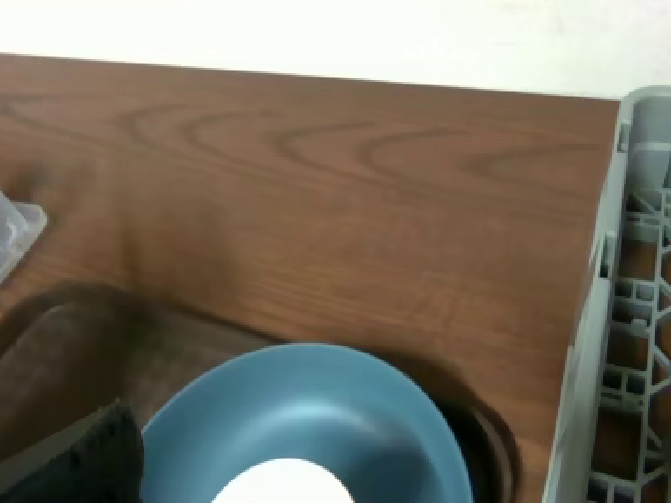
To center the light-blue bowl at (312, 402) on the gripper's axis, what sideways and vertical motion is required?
It's 5.5 cm to the left and 16.5 cm down in the gripper's frame.

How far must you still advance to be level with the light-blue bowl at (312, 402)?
Roughly 20.7 cm ahead of the tips.

